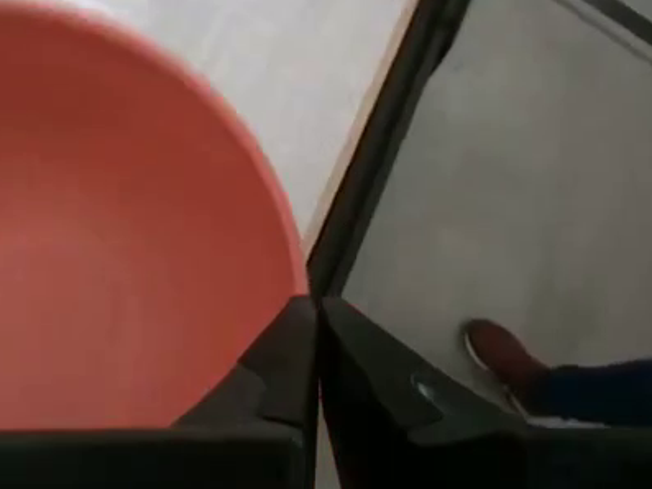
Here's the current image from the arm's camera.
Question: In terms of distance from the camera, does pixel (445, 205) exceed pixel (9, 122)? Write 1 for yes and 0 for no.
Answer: 1

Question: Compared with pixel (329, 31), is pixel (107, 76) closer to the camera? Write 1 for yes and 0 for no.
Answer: 1

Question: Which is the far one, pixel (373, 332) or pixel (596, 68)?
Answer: Pixel (596, 68).

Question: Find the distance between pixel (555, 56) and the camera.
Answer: 142.0cm.

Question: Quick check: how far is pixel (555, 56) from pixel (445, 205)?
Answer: 53.7cm.

